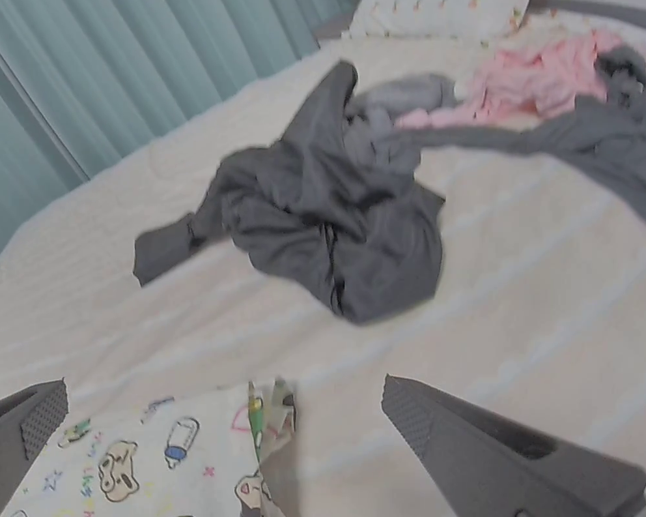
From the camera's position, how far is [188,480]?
19.8 centimetres

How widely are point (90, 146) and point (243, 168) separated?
134.9cm

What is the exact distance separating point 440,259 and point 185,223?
1.126 ft

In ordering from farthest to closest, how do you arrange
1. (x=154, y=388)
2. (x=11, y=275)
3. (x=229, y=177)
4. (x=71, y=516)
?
(x=11, y=275)
(x=229, y=177)
(x=154, y=388)
(x=71, y=516)

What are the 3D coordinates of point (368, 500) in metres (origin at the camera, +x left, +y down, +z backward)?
(-0.042, 0.168, -0.220)

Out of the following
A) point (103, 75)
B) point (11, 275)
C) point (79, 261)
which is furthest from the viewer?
point (103, 75)

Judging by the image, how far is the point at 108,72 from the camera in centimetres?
111.7

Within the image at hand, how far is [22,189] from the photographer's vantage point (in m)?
1.21

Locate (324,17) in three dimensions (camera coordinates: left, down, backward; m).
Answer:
(-0.076, -1.172, -1.451)

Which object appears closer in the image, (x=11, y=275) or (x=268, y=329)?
(x=268, y=329)

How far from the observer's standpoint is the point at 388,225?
350 millimetres

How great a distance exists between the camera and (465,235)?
0.36 m

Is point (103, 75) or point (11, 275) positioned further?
point (103, 75)

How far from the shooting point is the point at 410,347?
29.7cm

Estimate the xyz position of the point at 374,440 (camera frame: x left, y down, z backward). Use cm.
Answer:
(-4.5, 13.7, -25.1)

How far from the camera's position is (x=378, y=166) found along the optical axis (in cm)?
46.0

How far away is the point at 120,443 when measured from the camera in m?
0.22

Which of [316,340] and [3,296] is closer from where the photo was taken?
[316,340]

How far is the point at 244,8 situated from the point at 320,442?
1600 millimetres

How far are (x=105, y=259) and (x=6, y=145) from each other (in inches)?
49.39

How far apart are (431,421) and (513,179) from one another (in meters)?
0.38

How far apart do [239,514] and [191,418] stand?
75 mm

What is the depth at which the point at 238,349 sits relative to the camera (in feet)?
1.13
